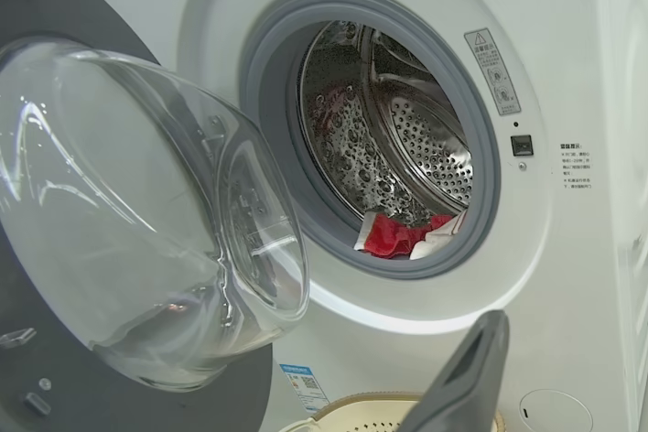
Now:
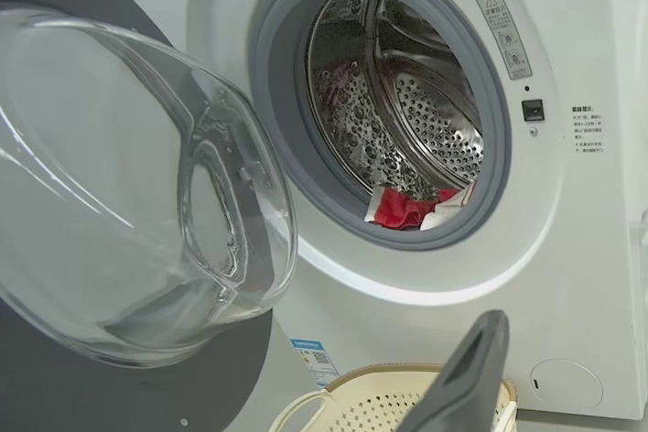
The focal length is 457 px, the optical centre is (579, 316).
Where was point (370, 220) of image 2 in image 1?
[359, 248]
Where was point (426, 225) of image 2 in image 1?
[416, 254]
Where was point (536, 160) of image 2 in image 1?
[525, 194]
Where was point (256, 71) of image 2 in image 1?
[247, 96]
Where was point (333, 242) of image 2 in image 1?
[323, 269]
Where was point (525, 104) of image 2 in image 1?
[514, 140]
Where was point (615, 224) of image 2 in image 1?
[604, 258]
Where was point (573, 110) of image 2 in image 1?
[561, 147]
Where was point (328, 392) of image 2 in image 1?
[314, 421]
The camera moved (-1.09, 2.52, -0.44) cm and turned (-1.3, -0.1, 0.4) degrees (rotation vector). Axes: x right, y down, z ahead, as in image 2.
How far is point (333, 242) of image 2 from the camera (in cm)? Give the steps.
Match in image 1: (323, 269)
Lens distortion: small
Without the rotation = (323, 269) rotated by (1.3, 0.1, -0.4) degrees = (323, 260)
Shift in y = 260 - 242 = 18 px
Pixels from centre = 260 - 316 = -56 px
Depth = (focal length × move down - pixels from centre × move ahead) / shift = (457 × 2.52 - (-56) × (-0.44)) / 18 = (1151.64 - 24.64) / 18 = 1127 / 18 = 62.6 cm
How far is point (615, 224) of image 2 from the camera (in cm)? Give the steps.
Match in image 1: (604, 258)
Lens distortion: small
Without the rotation = (604, 258) rotated by (1.3, 0.1, -0.4) degrees = (604, 247)
Shift in y = 247 - 224 = 23 px
Pixels from centre = 247 - 316 = -69 px
Depth = (focal length × move down - pixels from centre × move ahead) / shift = (457 × 2.52 - (-69) × (-0.44)) / 23 = (1151.64 - 30.36) / 23 = 1121.28 / 23 = 48.8 cm
